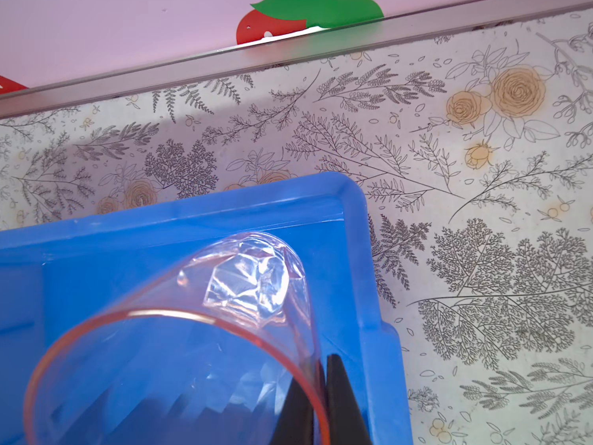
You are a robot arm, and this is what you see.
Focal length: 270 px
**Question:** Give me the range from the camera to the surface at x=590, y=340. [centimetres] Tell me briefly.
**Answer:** Somewhere near 17.5 centimetres.

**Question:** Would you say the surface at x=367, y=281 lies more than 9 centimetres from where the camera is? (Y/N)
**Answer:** Y

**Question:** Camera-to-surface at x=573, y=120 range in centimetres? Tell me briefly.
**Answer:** About 18.5 centimetres from the camera.

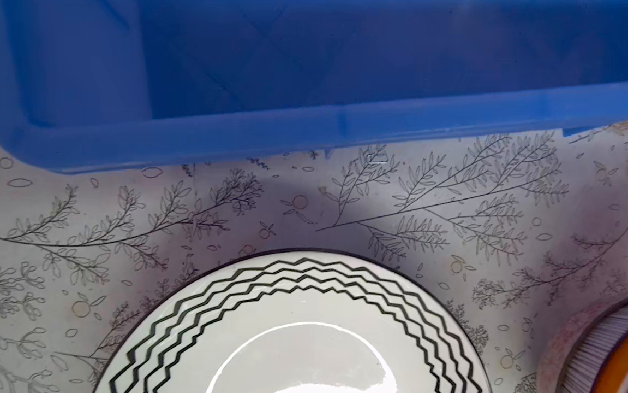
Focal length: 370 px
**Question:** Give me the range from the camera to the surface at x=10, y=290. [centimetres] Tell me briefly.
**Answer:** Somewhere near 22.2 centimetres.

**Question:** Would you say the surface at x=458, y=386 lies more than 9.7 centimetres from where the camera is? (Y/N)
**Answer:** Y

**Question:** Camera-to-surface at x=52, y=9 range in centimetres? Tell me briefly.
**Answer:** About 15.1 centimetres from the camera.

